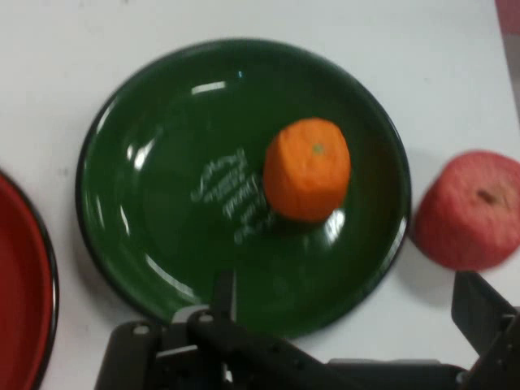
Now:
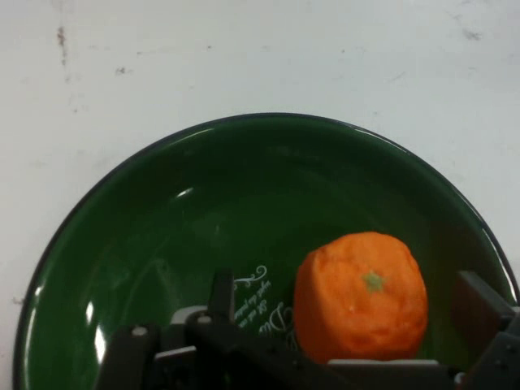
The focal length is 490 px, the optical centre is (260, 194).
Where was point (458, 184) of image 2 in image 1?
[376, 96]
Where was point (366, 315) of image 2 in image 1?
[313, 168]
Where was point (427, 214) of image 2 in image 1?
[354, 113]
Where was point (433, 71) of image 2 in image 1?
[363, 15]
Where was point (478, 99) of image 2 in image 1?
[393, 37]
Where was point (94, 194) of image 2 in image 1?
[120, 93]
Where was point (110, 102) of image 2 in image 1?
[115, 28]
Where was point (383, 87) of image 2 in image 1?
[327, 25]
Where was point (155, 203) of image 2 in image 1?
[162, 103]
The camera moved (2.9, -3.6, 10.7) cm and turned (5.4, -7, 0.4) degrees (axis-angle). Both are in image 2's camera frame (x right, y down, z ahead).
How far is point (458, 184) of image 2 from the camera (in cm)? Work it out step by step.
Match in image 1: (376, 96)
Lens distortion: small
With the camera's turn undone = (376, 96) rotated by (-5.4, 7, -0.4) degrees = (439, 140)
Disparity in y = 140 - 184 = -44 px
Pixels from centre = 140 - 194 = -54 px
Depth = (focal length * move down - pixels from centre * move ahead) / disparity = (490 * (-3.6) - (-54) * 10.7) / (-44) = (-1764 - (-577.8)) / (-44) = -1186.2 / (-44) = 27.0 cm
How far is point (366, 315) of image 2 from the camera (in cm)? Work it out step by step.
Match in image 1: (313, 168)
Lens distortion: small
With the camera's turn undone = (313, 168) rotated by (-5.4, 7, -0.4) degrees = (375, 214)
Disparity in y = 214 - 315 = -101 px
Pixels from centre = 214 - 194 = 20 px
Depth = (focal length * move down - pixels from centre * move ahead) / disparity = (490 * (-3.6) - 20 * 10.7) / (-101) = (-1764 - 214) / (-101) = -1978 / (-101) = 19.6 cm
